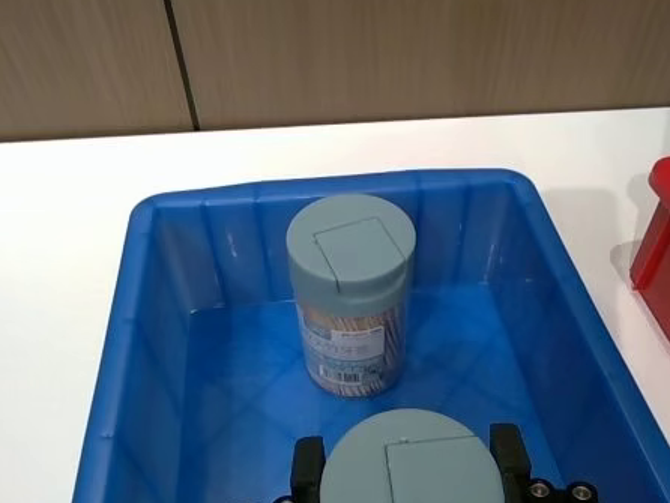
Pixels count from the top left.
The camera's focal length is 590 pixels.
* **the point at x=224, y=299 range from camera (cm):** 29.7
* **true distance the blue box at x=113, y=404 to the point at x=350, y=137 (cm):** 28.2
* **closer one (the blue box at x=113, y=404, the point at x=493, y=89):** blue box at x=113, y=404
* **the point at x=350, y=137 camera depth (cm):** 42.4
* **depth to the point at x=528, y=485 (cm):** 15.6
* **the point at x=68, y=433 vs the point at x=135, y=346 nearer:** point at x=135, y=346
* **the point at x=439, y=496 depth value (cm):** 15.5
